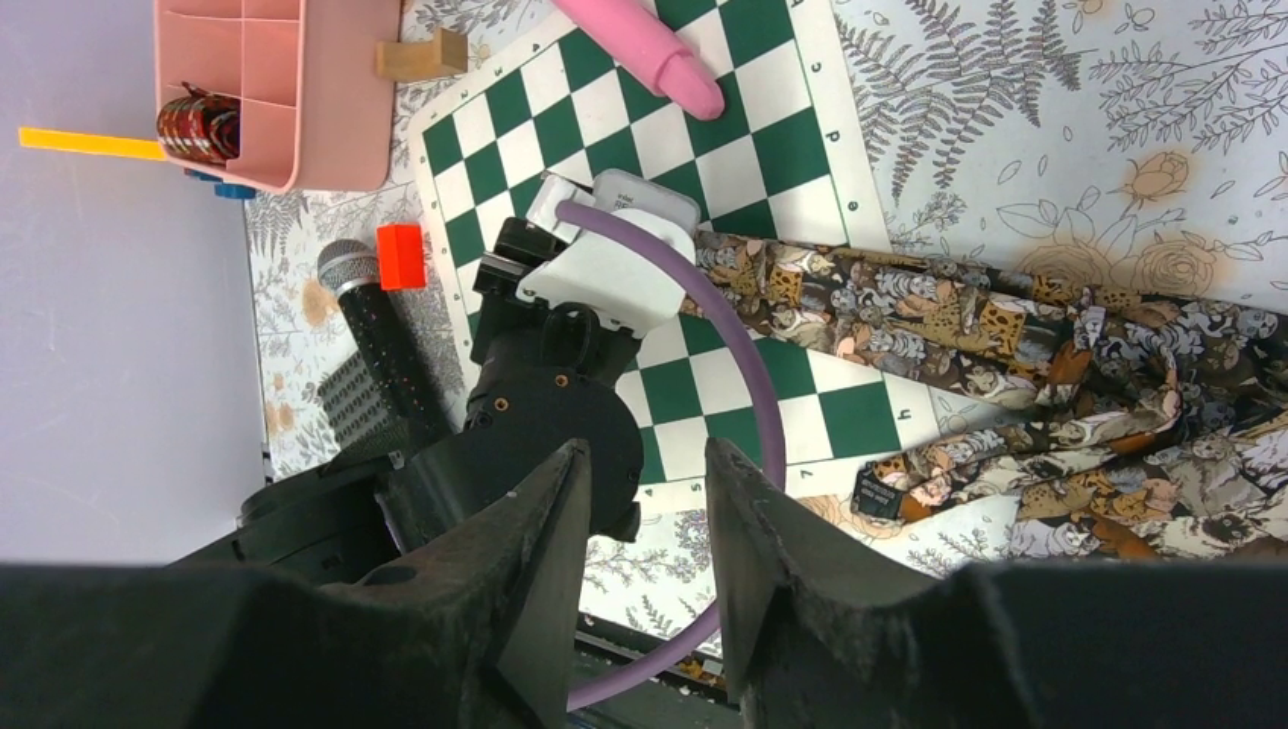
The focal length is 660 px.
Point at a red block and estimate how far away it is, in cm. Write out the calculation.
Position in the image: (400, 251)
Edges: (397, 225), (404, 289)
Span in pixels = √((404 - 397)² + (289 - 225)²) = 64 px
Physical span ≈ 5.0 cm
Depth = focal length × physical span / span in pixels = 660 × 5.0 / 64 = 51.6 cm
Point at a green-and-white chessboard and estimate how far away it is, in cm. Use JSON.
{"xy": [552, 113], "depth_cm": 43.9}
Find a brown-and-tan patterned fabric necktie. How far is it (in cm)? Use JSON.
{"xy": [1138, 459], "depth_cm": 26.4}
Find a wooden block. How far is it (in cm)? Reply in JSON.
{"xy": [409, 61], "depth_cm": 49.3}
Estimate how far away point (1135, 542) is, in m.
0.28
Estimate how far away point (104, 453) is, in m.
0.67
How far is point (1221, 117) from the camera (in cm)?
25.6
